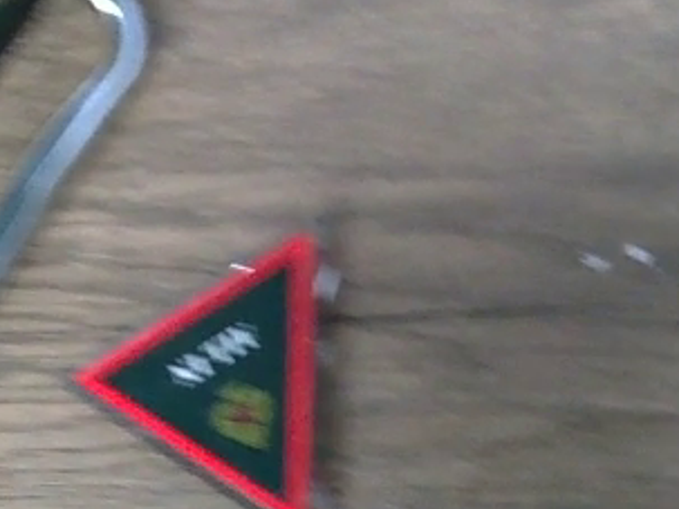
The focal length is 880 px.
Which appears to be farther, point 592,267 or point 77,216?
point 77,216

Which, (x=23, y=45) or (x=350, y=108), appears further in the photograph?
(x=23, y=45)

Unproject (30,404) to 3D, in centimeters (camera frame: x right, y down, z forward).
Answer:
(-7.3, 3.5, 20.0)

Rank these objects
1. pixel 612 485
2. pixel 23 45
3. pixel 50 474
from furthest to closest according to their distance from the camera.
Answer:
pixel 23 45, pixel 50 474, pixel 612 485

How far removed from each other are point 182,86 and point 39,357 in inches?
2.91

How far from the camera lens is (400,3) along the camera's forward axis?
20.5cm

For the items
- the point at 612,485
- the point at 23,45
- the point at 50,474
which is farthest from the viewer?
the point at 23,45

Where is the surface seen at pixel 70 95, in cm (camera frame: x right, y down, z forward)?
(-6.8, -4.0, 22.0)

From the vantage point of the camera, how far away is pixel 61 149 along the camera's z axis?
0.21 m

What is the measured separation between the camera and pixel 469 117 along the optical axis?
0.635 ft

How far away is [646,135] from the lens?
0.603 feet

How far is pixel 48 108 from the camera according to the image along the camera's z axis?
0.22 meters

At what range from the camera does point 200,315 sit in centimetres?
18.5

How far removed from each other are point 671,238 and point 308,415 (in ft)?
0.26

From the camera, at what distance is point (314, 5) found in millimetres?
210

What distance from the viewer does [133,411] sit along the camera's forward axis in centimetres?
18.2

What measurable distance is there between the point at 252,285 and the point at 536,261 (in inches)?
2.30

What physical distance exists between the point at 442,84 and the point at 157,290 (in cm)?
7.9

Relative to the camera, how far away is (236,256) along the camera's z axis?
0.20 m

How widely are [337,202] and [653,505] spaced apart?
88 mm

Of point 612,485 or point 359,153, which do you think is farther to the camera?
point 359,153

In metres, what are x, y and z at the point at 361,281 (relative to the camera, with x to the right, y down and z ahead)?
(0.004, 0.006, 0.189)

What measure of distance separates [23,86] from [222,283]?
8.6cm
